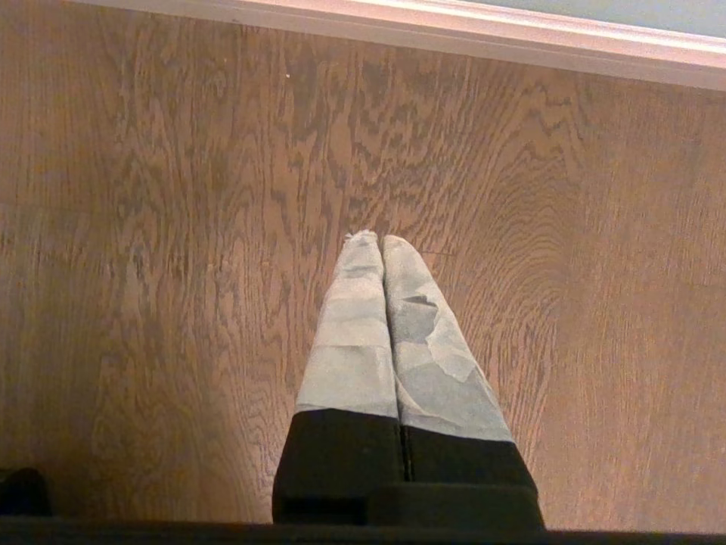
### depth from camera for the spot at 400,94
520 mm

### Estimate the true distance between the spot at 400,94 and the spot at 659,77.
275 mm

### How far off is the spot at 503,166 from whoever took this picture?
536 mm

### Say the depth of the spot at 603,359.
573 mm

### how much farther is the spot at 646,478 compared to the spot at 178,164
91 mm

